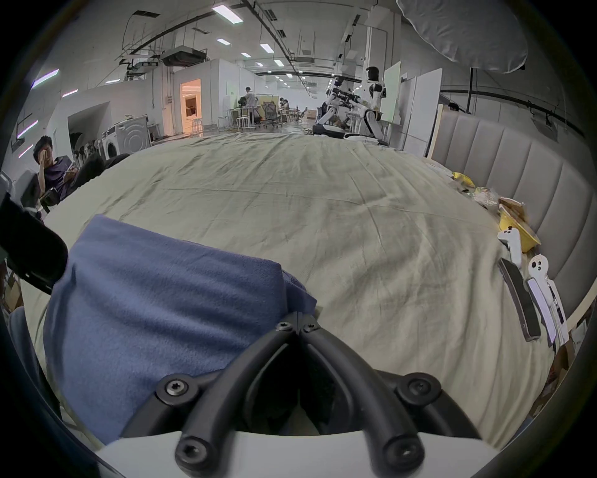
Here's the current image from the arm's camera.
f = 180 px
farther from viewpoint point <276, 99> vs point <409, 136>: point <276, 99>
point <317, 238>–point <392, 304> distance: 0.10 m
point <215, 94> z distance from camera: 4.42 m
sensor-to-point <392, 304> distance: 0.13 m
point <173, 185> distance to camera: 0.27 m
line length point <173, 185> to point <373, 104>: 2.73 m
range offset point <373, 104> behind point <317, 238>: 1.68 m
